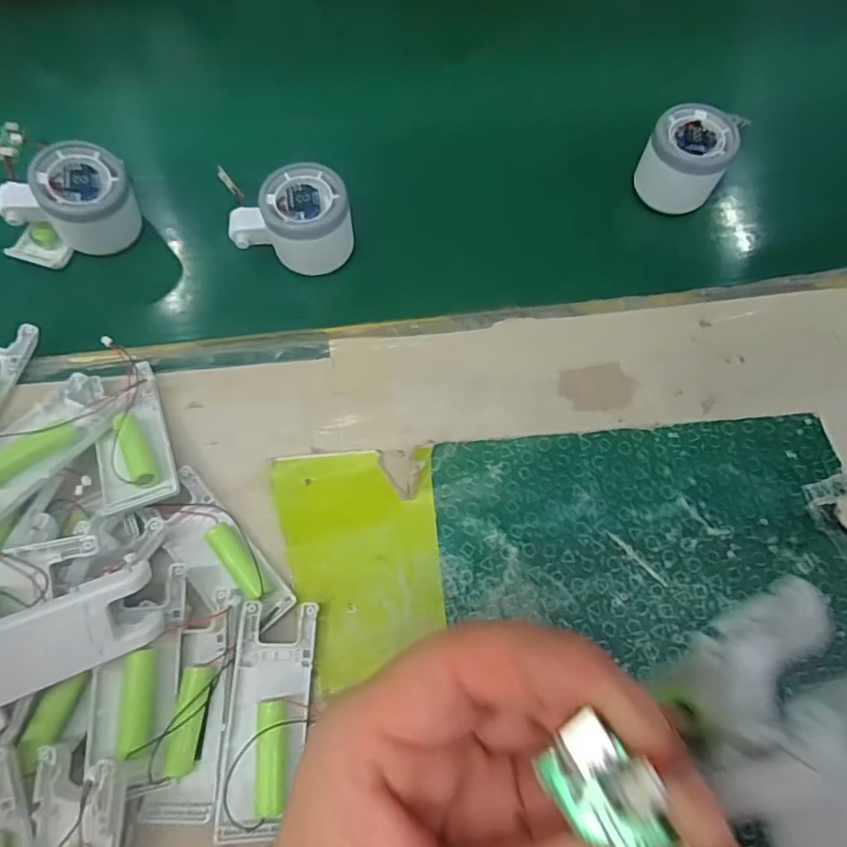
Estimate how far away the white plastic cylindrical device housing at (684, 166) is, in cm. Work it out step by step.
Endpoints: (711, 106), (659, 213)
True size ≈ 9.0 cm
Size in the image = √((711 − 659)² + (213 − 106)²) = 119 px
Focal length ≈ 560 px
Depth = focal length × true size ÷ size in the image = 560 × 9.0 ÷ 119 = 42.4 cm
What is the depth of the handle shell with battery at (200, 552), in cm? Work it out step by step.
Endpoints: (178, 471), (289, 611)
True size ≈ 9.9 cm
Size in the image = √((289 − 178)² + (611 − 471)²) = 179 px
Depth = focal length × true size ÷ size in the image = 560 × 9.9 ÷ 179 = 31.0 cm
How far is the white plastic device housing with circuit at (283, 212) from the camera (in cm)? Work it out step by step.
Endpoints: (228, 219), (352, 219)
True size ≈ 8.7 cm
Size in the image = 352 − 228 = 124 px
Depth = focal length × true size ÷ size in the image = 560 × 8.7 ÷ 124 = 39.3 cm
